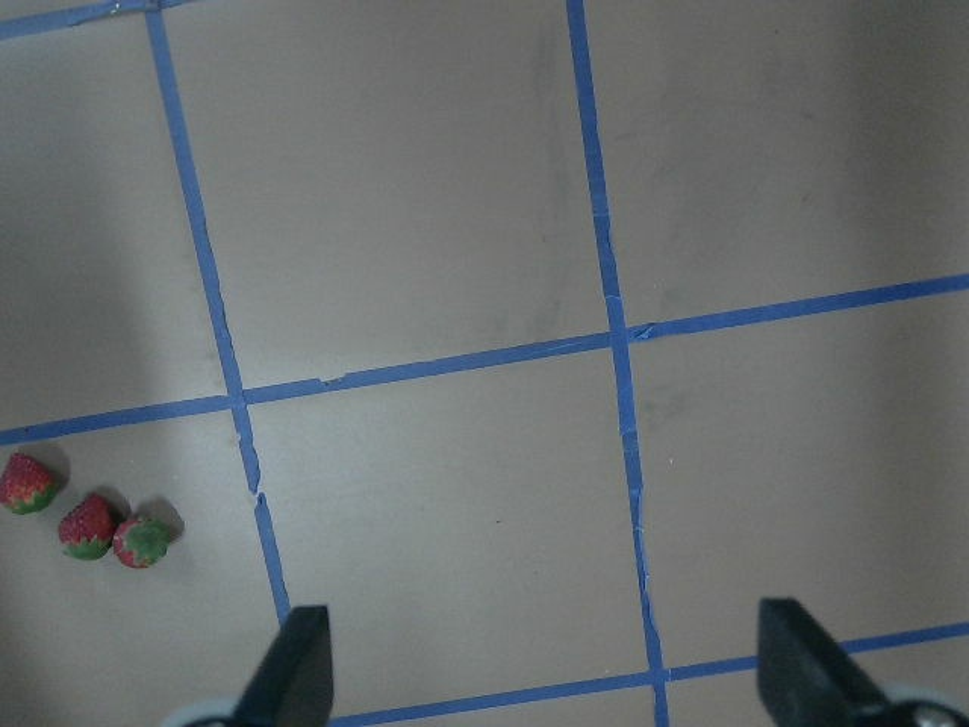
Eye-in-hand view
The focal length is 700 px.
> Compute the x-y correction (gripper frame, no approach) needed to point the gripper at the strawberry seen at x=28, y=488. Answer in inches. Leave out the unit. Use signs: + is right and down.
[-11.7, 1.8]
